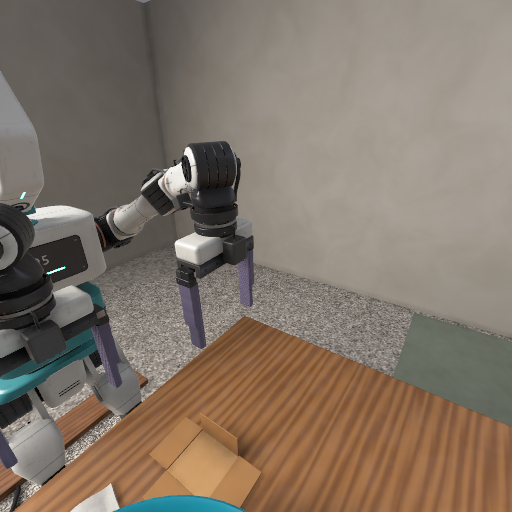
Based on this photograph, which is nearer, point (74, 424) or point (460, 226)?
point (74, 424)

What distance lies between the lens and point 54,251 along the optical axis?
0.658m

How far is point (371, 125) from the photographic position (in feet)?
6.649

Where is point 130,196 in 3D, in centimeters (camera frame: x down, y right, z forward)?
(-63.8, -134.5, 309.5)

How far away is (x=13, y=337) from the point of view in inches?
12.12

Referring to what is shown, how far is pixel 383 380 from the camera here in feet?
2.447

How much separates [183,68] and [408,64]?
200.1 centimetres

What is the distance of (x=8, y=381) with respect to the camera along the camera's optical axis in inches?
30.76

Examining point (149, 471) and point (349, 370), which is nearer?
point (149, 471)

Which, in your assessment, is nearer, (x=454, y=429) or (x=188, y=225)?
(x=454, y=429)

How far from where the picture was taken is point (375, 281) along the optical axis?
2421 millimetres

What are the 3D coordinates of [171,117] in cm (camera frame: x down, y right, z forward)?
(-147.5, -90.0, 307.7)

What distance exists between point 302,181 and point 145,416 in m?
2.173

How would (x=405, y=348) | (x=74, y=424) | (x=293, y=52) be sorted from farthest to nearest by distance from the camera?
(x=293, y=52) → (x=405, y=348) → (x=74, y=424)

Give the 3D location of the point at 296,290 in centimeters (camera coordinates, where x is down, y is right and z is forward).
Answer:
(31.3, 36.8, 262.2)

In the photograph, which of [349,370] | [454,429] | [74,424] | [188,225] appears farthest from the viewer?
[188,225]

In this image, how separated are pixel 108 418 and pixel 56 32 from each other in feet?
9.281

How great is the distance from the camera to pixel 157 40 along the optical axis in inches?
111.13

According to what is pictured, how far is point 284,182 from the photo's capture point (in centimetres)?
257.9

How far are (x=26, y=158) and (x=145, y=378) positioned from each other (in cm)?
150.8

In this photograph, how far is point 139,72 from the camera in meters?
2.876

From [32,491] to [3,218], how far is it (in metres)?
1.559

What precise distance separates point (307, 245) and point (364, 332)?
930 millimetres
